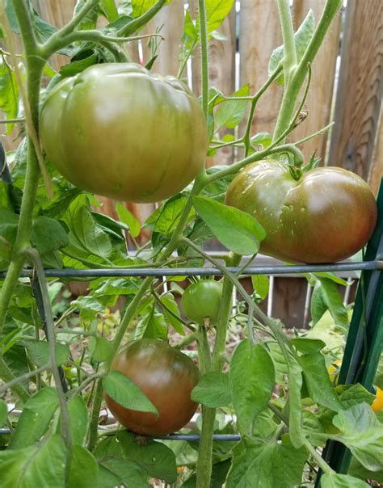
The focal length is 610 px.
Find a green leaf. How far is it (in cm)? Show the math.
Position in the image: (250, 382)
Opposite edges: (246, 433), (249, 341)
Size in the image = √((249 - 246)² + (433 - 341)²) = 92 px
Physical size ≈ 6.2 cm
Distance from the camera = focal length · physical size / size in the image = 610 · 6.2 / 92 = 41.1 cm
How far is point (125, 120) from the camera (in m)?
0.347
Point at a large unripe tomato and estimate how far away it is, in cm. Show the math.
Position in the image: (124, 132)
Opposite edges: (41, 113), (204, 150)
Size in the image = √((204 - 41)² + (150 - 113)²) = 167 px
Physical size ≈ 9.7 cm
Distance from the camera = focal length · physical size / size in the image = 610 · 9.7 / 167 = 35.4 cm
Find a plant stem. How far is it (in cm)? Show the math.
Position in the image: (216, 367)
Opposite edges: (201, 485), (233, 255)
Size in the image = √((233 - 201)² + (485 - 255)²) = 232 px
Physical size ≈ 19.4 cm
Distance from the camera = focal length · physical size / size in the image = 610 · 19.4 / 232 = 51.0 cm
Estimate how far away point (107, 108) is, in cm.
34.7
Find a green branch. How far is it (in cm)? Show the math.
Position in the image: (52, 344)
Opposite edges: (34, 249), (69, 448)
Size in the image = √((69 - 34)² + (448 - 249)²) = 202 px
Physical size ≈ 13.0 cm
Distance from the camera = focal length · physical size / size in the image = 610 · 13.0 / 202 = 39.3 cm
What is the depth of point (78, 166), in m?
0.356
